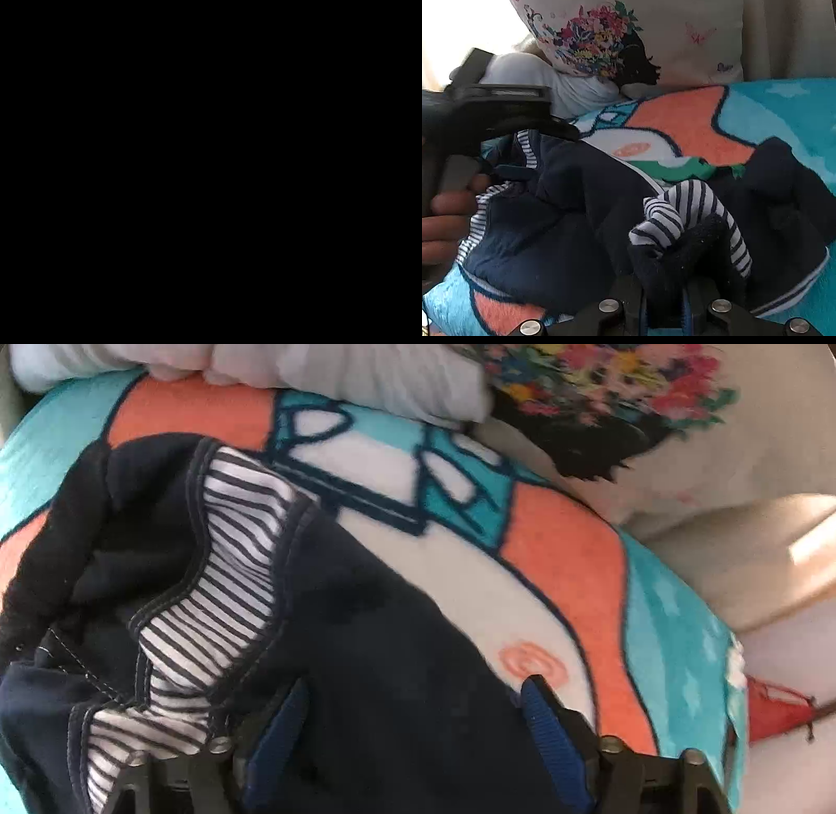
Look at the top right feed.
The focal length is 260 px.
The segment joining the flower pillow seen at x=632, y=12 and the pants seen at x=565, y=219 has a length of 254 millimetres.
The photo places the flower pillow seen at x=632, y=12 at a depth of 277 millimetres.
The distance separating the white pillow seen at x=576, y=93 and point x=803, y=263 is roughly 408 millimetres.
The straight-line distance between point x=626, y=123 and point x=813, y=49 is 309 millimetres.
